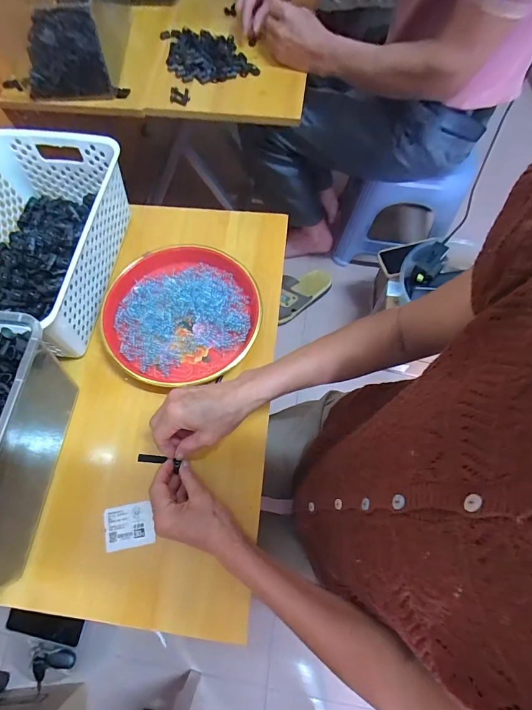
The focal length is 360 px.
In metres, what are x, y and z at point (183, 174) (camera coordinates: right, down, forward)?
(-0.247, -0.497, 1.058)

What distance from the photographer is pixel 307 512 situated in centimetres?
45.5

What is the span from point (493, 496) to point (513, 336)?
0.097 metres

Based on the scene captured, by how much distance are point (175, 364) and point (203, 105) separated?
54.8 centimetres

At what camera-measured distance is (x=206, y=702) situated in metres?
0.698

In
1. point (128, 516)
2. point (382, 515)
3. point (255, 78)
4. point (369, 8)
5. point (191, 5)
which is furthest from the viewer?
point (369, 8)

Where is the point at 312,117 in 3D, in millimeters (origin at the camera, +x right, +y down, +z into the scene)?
(87, -488, 827)

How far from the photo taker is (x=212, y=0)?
35.60 inches

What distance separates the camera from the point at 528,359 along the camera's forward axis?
0.219 m

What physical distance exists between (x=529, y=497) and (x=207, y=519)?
0.907ft

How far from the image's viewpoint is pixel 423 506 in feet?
0.842

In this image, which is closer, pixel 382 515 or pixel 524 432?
pixel 524 432

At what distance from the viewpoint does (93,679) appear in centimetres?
69.7

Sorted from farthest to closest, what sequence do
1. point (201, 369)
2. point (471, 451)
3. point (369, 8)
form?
point (369, 8), point (201, 369), point (471, 451)

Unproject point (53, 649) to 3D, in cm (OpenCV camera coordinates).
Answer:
(-44.9, 62.0, 64.3)

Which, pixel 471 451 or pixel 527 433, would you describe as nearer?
pixel 527 433

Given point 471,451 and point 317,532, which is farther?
point 317,532

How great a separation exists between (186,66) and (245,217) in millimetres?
400

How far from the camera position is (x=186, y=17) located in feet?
3.054

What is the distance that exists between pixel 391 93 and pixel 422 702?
0.894m

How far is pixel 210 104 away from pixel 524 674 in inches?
34.89

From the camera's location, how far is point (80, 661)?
0.706 meters

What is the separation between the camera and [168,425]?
1.188 feet
